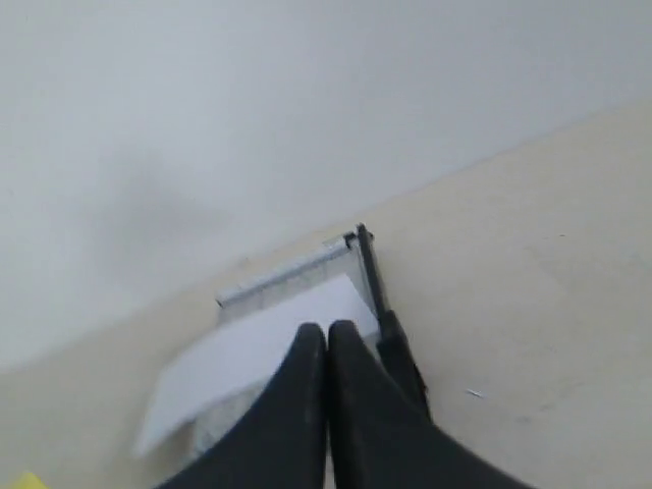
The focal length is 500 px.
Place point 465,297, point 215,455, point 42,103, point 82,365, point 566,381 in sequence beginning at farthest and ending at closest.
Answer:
point 82,365
point 42,103
point 465,297
point 566,381
point 215,455

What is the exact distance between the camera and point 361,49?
0.608 metres

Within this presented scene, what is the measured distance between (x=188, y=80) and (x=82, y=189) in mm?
216

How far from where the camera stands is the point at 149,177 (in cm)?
67.7

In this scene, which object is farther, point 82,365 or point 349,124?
point 82,365

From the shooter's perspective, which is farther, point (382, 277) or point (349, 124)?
point (349, 124)

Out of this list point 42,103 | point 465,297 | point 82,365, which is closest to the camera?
point 465,297

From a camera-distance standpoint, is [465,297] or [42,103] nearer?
[465,297]

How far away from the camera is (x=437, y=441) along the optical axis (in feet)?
0.228

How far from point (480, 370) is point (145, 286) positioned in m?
0.536

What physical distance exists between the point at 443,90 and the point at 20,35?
507 mm

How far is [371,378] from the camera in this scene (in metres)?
0.089

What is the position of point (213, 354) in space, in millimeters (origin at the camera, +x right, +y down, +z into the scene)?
(-112, 133, 509)

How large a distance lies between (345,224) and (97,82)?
363mm

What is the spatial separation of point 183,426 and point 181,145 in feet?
1.130

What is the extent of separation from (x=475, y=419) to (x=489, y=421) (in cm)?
1.0

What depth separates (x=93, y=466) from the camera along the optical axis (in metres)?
0.507

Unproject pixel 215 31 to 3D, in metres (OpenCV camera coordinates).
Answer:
(-0.128, -0.225, 0.592)

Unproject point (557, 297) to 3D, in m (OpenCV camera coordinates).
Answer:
(0.189, 0.061, 0.411)

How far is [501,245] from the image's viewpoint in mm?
505

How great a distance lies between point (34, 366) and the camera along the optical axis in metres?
0.776

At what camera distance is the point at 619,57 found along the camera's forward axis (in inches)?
24.45

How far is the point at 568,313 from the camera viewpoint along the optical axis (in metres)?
0.393
